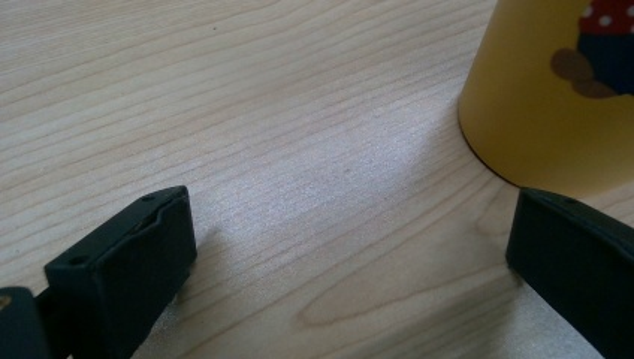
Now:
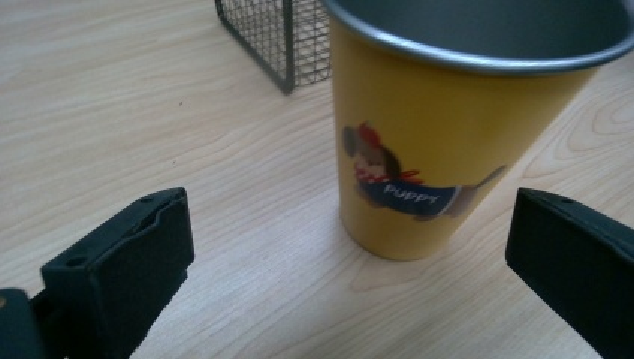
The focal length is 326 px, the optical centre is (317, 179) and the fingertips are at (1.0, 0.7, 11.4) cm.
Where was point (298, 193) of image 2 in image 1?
[393, 85]
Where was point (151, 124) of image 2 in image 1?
out of view
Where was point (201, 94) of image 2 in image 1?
out of view
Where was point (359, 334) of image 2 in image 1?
[491, 297]
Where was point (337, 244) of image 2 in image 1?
[453, 163]
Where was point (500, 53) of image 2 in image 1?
out of view
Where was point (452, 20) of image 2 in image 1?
out of view
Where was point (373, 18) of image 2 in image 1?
out of view
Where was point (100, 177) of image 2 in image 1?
[115, 41]
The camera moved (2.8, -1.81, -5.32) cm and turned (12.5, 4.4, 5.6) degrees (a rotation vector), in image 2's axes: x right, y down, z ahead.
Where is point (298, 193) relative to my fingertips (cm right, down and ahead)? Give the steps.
In image 1: (393, 85)
Lens distortion: small
Corrected for the turn = (393, 85) rotated by (-12.5, -4.4, -5.6) degrees = (359, 154)
Parallax in x = 359 - 298 = 61 px
Pixels from centre = 359 - 317 = 42 px
Depth = (focal length · move right - pixels from centre · move ahead) / parallax = (326 · 2.8 - 42 · (-5.32)) / 61 = (912.8 - (-223.44)) / 61 = 1136.24 / 61 = 18.6 cm
Right of the camera = (x - centre x) · depth / focal length = (298 - 317) · 18.6 / 326 = -1.1 cm
Down from the camera = (y - centre y) · depth / focal length = (193 - 179) · 18.6 / 326 = 0.8 cm
Offset = (right, down, depth) - fingertips = (-1.1, 0.8, 18.6) - (1.0, 0.7, 11.4) = (-2.1, 0.1, 7.2) cm
Would closing now pinch that exact spot? no
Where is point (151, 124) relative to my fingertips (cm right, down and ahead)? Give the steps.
In image 1: out of view, so can't triangulate
Depth by eye ≈ 22.2 cm
Right of the camera = (x - centre x) · depth / focal length = (151 - 317) · 22.2 / 326 = -11.3 cm
Down from the camera = (y - centre y) · depth / focal length = (124 - 179) · 22.2 / 326 = -3.7 cm
Offset = (right, down, depth) - fingertips = (-11.3, -3.7, 22.2) - (1.0, 0.7, 11.4) = (-12.3, -4.4, 10.8) cm
Would closing now pinch that exact spot? no
